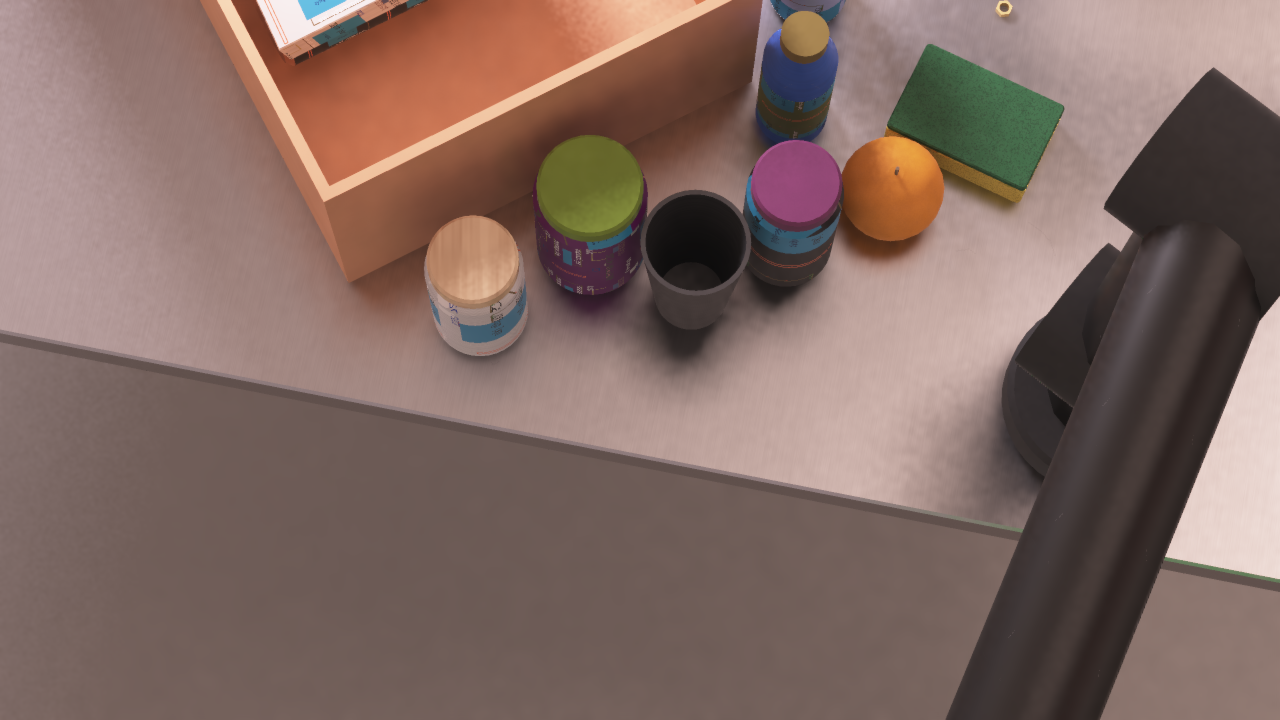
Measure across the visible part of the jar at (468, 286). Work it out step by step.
Physical span: about 6.0 cm
Edge pixels: (428, 293), (524, 277)
Span in pixels = sqrt((524 - 428)^2 + (293 - 277)^2) = 97 px
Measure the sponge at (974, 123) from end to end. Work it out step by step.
Physical span: about 9.9 cm
Edge pixels: (904, 90), (1042, 155)
Span in pixels = sqrt((1042 - 904)^2 + (155 - 90)^2) = 153 px
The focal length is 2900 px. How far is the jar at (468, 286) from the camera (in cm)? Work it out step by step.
Distance = focal length * physical span / span in pixels = 2900 * 6.0 / 97 = 179.4 cm
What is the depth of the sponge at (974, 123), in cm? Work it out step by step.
Distance = focal length * physical span / span in pixels = 2900 * 9.9 / 153 = 187.6 cm
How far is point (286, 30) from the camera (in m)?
1.837
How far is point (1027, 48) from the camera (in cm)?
194.3
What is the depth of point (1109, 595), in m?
1.447
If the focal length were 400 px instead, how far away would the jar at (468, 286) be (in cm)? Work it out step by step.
Distance = focal length * physical span / span in pixels = 400 * 6.0 / 97 = 24.7 cm
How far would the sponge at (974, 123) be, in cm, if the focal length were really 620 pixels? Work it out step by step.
Distance = focal length * physical span / span in pixels = 620 * 9.9 / 153 = 40.1 cm
